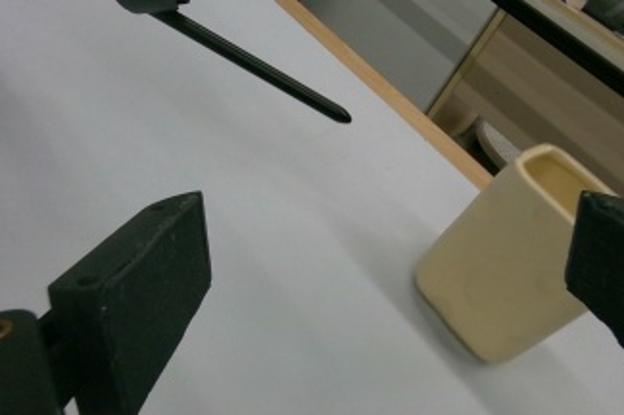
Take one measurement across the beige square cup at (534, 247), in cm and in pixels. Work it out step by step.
Real size: about 12.9 cm
Endpoints: (455, 333), (598, 180)
Apparent size = sqrt((598 - 455)^2 + (333 - 180)^2) = 209 px
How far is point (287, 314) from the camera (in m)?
0.218
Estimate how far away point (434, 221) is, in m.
0.342
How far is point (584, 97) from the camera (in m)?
1.238
